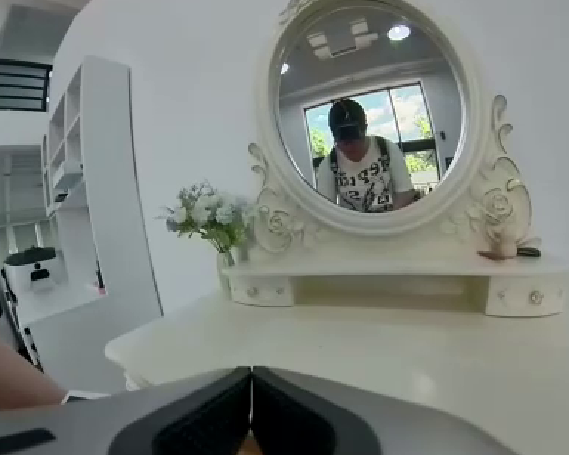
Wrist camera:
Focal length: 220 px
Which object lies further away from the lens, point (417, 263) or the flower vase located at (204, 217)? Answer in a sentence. Given point (417, 263) and the flower vase located at (204, 217), the farther one from the lens is the flower vase located at (204, 217).
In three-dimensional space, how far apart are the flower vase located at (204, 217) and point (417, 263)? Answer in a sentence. The direct distance between the flower vase located at (204, 217) and point (417, 263) works out to 485 mm.
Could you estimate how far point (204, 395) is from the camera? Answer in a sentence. Relative to the camera, point (204, 395) sits at a depth of 66 mm.
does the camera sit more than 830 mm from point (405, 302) no
